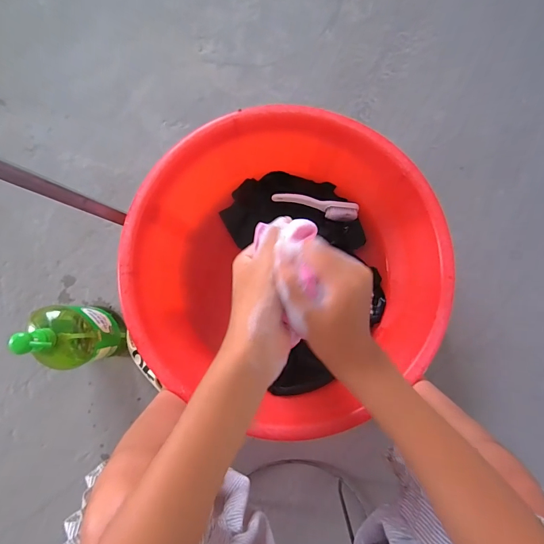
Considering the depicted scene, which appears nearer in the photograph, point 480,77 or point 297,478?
point 297,478

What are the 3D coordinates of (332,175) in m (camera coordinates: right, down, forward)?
(0.132, -0.211, 0.738)

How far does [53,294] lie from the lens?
75.0 centimetres

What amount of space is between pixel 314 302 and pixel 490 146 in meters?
0.840

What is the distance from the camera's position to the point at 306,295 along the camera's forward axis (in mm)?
238

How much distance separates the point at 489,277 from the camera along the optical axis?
2.579ft

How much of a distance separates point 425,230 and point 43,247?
0.808 meters

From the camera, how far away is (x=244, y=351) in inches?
9.34

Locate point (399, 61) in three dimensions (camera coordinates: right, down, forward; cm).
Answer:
(32.1, -53.0, 85.4)

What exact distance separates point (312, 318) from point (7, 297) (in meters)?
0.794

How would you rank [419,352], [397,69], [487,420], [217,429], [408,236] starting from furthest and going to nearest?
1. [397,69]
2. [487,420]
3. [408,236]
4. [419,352]
5. [217,429]

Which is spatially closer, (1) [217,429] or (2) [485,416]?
(1) [217,429]

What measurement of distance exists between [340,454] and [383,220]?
1.675 feet

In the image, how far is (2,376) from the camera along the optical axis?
2.390ft

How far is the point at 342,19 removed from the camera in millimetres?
853

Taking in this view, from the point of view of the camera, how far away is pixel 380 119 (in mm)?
828

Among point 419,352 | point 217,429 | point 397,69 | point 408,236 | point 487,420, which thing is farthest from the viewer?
point 397,69

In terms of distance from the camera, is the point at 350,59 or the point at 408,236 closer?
the point at 408,236

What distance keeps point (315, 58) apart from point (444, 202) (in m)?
0.476

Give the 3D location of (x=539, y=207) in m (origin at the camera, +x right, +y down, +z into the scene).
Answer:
(0.633, -0.153, 0.803)

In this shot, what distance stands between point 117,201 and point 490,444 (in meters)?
0.810

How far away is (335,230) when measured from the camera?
759 millimetres

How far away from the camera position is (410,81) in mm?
847
